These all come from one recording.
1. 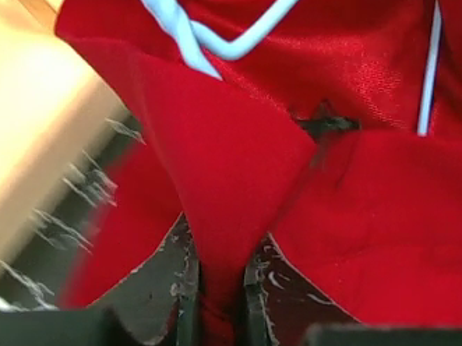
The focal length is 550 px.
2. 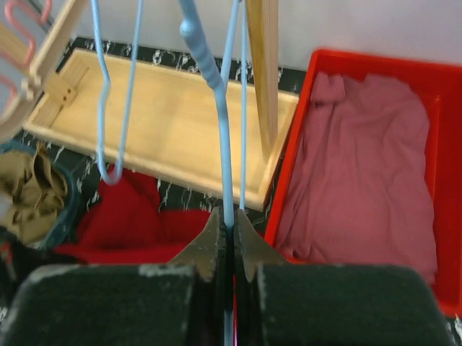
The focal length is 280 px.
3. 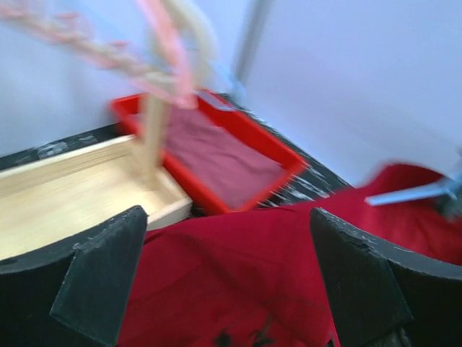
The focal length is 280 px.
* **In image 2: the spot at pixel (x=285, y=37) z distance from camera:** 58.5 cm
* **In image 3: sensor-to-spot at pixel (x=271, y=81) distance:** 93.4 cm
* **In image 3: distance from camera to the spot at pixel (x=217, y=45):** 85.4 cm
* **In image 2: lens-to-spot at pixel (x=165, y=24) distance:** 65.4 cm
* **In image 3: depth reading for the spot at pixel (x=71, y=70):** 58.0 cm
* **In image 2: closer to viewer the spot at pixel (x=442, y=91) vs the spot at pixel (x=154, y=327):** the spot at pixel (x=154, y=327)
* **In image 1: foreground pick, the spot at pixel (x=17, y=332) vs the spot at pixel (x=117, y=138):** the spot at pixel (x=17, y=332)
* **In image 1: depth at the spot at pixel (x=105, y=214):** 40.4 cm
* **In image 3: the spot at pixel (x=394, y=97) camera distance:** 71.3 cm
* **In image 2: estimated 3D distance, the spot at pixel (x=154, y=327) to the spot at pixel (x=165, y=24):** 74.1 cm
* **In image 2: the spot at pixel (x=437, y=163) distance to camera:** 51.5 cm
